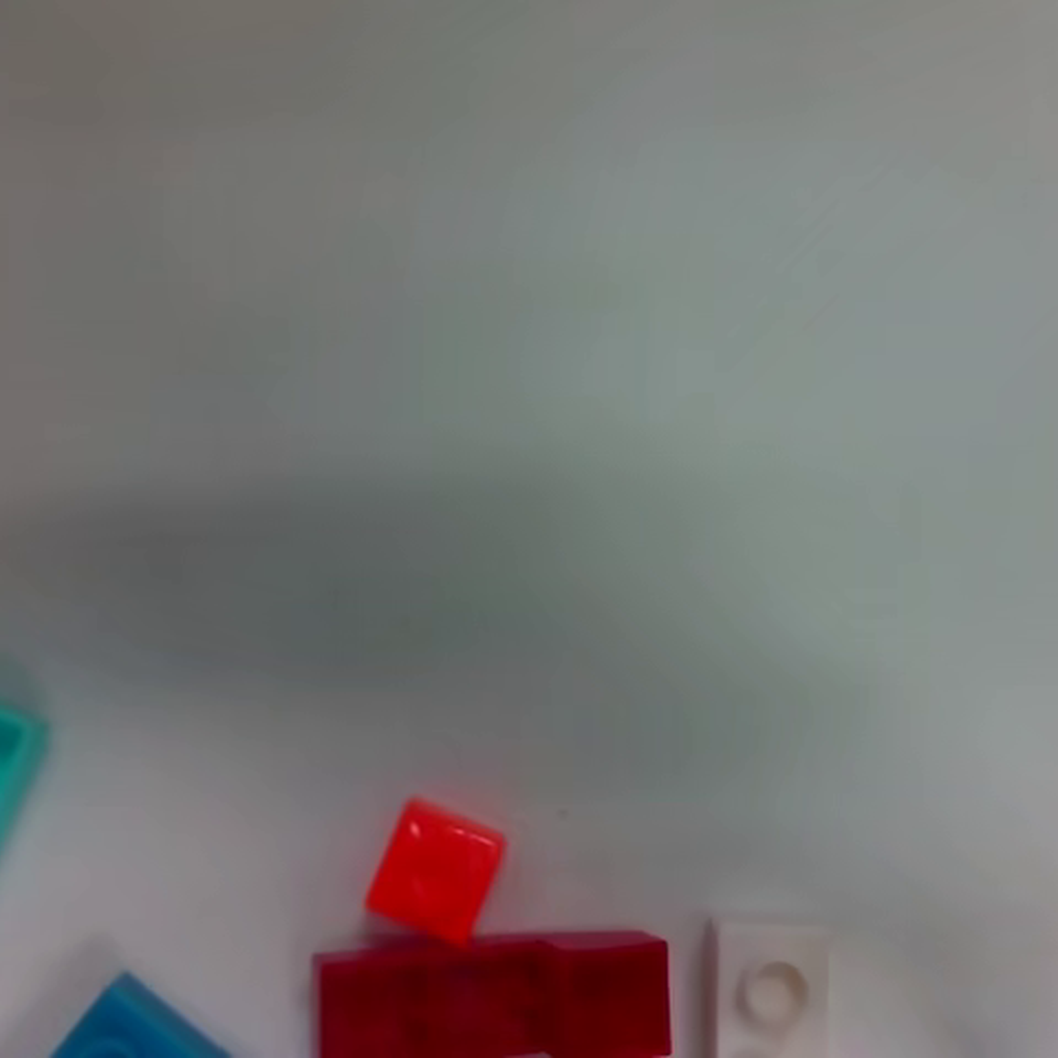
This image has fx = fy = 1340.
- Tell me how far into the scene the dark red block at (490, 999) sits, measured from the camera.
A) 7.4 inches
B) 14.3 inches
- A
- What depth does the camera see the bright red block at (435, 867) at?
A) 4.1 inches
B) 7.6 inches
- B
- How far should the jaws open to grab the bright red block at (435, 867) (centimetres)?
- 1.6 centimetres
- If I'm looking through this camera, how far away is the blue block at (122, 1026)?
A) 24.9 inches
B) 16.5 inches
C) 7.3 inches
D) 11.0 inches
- C
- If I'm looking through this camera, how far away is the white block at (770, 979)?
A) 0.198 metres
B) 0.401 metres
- A
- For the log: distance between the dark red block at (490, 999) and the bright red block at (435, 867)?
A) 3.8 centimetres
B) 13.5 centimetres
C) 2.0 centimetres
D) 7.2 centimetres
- C
